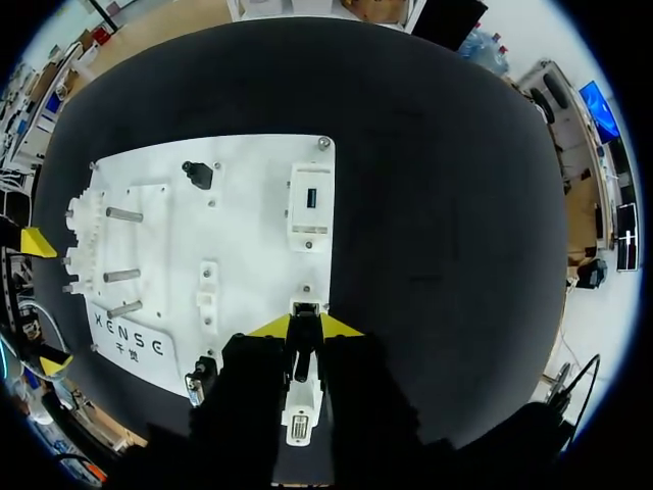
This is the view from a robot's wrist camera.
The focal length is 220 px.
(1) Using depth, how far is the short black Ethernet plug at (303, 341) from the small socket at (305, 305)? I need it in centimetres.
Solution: 4.4
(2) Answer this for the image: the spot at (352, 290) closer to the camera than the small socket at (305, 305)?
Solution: Nope
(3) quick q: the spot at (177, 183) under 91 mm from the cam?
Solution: Nope
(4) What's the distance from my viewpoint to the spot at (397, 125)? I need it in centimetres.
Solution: 16.7
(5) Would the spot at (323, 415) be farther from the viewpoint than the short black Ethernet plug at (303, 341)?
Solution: Yep
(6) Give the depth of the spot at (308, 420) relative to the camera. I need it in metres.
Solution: 0.095
